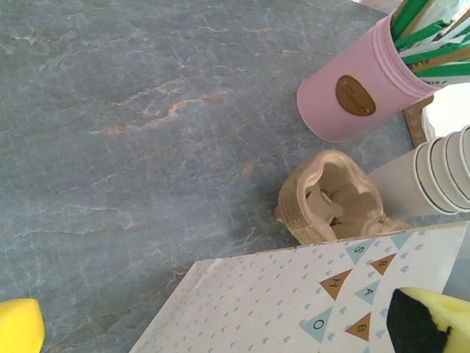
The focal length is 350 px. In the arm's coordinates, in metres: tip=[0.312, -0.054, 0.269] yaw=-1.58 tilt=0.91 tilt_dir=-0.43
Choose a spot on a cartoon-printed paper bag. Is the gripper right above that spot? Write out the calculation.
Cartoon-printed paper bag: pixel (288, 318)
Spot straight below the gripper: (83, 306)
Error right in the picture ≈ 0.074 m
Error up in the picture ≈ -0.006 m
Picture right, in the arm's axes = (cos(yaw), sin(yaw)) = (cos(-1.58), sin(-1.58)) = (-0.009, -1.000)
Picture up, in the arm's axes = (-sin(yaw), cos(yaw)) = (1.000, -0.009)
Move = error right × picture right + error up × picture up = 0.074 × (-0.009, -1.000) + (-0.006) × (1.000, -0.009) = (-0.007, -0.074) m
Goal = tip + move = (0.312, -0.054) + (-0.007, -0.074) = (0.305, -0.128) m
Length of the move = √((-0.007)² + (-0.074)²) = 0.074 m
Lined up (within 0.02 m)? 0.074 ≥ 0.02, so no
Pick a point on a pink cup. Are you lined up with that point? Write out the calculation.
Pink cup: pixel (366, 84)
Spot straight below the gripper: (83, 306)
Error right in the picture ≈ 0.267 m
Error up in the picture ≈ 0.234 m
Picture right, in the arm's axes = (cos(yaw), sin(yaw)) = (cos(-1.58), sin(-1.58)) = (-0.009, -1.000)
Picture up, in the arm's axes = (-sin(yaw), cos(yaw)) = (1.000, -0.009)
Move = error right × picture right + error up × picture up = 0.267 × (-0.009, -1.000) + 0.234 × (1.000, -0.009) = (0.232, -0.269) m
Goal = tip + move = (0.312, -0.054) + (0.232, -0.269) = (0.544, -0.323) m
Length of the move = √(0.232² + (-0.269)²) = 0.355 m
Lined up (within 0.02 m)? 0.355 ≥ 0.02, so no
